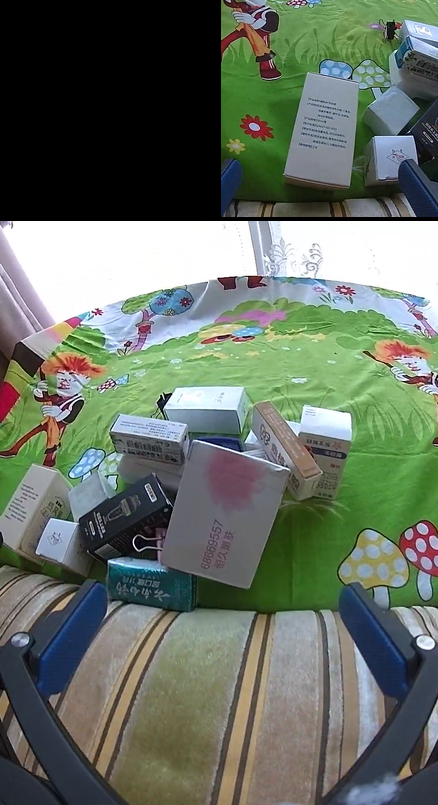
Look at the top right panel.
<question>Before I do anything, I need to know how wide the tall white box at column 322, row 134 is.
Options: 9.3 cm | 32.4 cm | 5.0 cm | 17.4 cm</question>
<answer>5.0 cm</answer>
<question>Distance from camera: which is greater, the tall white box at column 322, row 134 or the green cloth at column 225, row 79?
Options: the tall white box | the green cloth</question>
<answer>the green cloth</answer>
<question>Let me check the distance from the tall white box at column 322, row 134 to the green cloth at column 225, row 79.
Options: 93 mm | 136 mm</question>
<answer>136 mm</answer>
